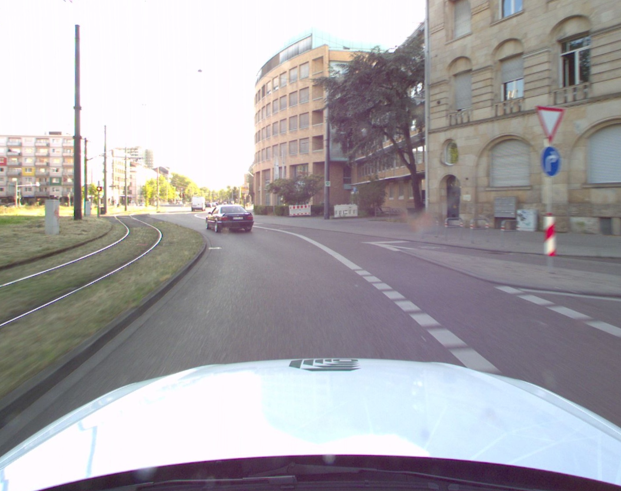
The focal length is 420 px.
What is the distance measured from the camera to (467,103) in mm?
22264

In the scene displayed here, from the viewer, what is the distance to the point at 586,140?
55.7ft

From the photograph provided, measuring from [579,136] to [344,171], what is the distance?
51510 mm

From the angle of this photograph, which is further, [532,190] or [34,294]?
[532,190]

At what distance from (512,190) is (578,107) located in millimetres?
4610

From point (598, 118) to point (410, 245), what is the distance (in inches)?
394

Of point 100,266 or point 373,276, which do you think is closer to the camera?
point 373,276

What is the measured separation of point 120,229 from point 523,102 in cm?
2170

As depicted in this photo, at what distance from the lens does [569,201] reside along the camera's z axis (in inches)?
698

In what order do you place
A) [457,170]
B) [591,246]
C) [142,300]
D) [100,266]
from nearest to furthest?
[142,300] < [100,266] < [591,246] < [457,170]

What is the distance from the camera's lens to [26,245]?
12422mm

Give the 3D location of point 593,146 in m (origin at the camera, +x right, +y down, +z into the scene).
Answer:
(11.80, -4.09, 16.96)

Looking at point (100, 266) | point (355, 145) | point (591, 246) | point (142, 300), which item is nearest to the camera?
point (142, 300)

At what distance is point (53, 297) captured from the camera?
6705mm

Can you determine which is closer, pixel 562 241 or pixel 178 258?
pixel 178 258

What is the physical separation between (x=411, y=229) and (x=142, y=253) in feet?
44.4

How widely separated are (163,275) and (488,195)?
1808 centimetres

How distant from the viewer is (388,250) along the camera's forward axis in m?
12.4

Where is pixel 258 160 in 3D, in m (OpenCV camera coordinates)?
(-9.23, -15.03, 73.50)

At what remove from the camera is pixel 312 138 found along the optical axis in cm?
5664

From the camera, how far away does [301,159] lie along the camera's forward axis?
5872 centimetres

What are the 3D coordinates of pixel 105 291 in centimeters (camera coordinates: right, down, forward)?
(-336, 70, 709)

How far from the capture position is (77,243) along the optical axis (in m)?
14.2
